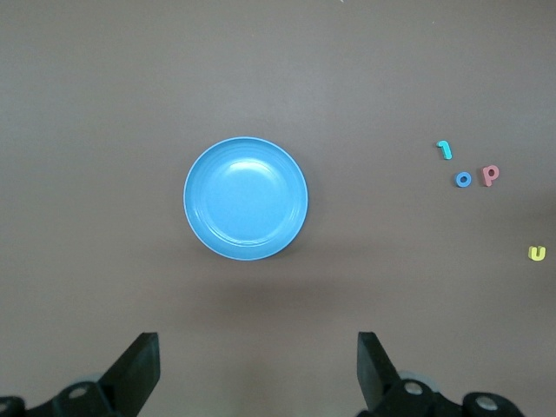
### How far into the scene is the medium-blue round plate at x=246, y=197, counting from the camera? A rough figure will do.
approx. 22 in

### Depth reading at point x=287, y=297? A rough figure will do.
approx. 23 in

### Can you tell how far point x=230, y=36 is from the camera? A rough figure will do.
approx. 21 in

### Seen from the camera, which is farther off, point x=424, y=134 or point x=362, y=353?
point x=424, y=134

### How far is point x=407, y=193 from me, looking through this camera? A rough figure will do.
approx. 22 in

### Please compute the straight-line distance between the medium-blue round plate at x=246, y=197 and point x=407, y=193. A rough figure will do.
approx. 10 in

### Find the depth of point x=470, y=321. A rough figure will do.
approx. 23 in

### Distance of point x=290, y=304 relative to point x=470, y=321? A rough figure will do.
approx. 13 in

